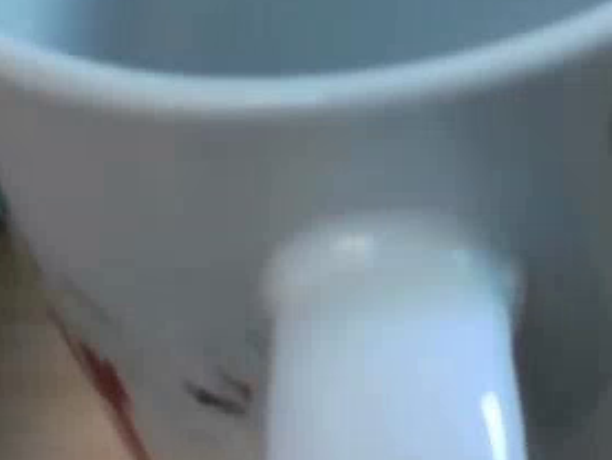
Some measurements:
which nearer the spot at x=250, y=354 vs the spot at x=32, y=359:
The spot at x=250, y=354.
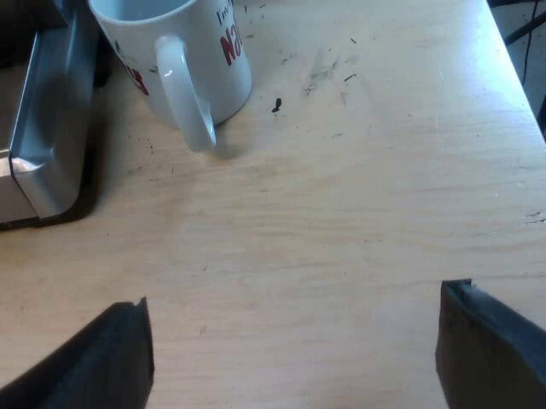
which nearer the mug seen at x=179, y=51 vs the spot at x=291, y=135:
The mug seen at x=179, y=51.
